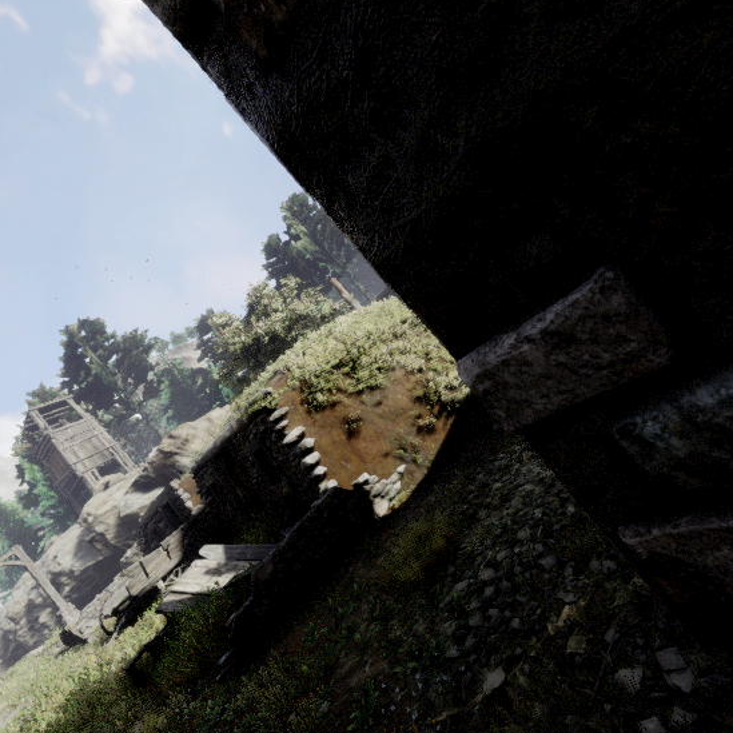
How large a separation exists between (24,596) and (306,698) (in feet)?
106

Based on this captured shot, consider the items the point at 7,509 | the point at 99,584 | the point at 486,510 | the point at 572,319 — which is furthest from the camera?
the point at 7,509

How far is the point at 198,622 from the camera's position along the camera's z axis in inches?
256

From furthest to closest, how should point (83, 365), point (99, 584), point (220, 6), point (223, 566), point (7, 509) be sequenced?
point (7, 509)
point (83, 365)
point (99, 584)
point (223, 566)
point (220, 6)

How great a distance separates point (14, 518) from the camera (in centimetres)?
4379

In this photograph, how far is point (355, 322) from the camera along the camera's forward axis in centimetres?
1039

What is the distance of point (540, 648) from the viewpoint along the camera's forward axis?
298 cm

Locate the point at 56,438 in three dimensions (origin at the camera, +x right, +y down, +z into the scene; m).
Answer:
(-21.84, 5.10, 31.05)

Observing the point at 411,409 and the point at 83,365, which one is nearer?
the point at 411,409

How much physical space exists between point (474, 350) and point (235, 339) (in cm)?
2028

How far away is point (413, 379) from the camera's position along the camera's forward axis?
8.66 metres

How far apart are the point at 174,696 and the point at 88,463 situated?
101ft

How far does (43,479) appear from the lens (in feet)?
127

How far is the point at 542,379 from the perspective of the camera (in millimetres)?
1465

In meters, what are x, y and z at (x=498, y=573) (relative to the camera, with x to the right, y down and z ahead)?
(1.25, 1.95, 3.97)

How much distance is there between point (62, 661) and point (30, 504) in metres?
32.4

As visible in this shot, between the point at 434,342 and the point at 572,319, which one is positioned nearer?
the point at 572,319

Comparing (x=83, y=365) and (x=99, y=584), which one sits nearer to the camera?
(x=99, y=584)

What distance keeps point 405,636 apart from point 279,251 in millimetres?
38099

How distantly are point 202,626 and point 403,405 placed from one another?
4.86 meters

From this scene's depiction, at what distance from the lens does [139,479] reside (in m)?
24.6

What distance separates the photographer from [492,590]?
374 cm

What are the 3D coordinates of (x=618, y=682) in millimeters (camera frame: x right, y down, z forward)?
(1466, 1834, 2420)
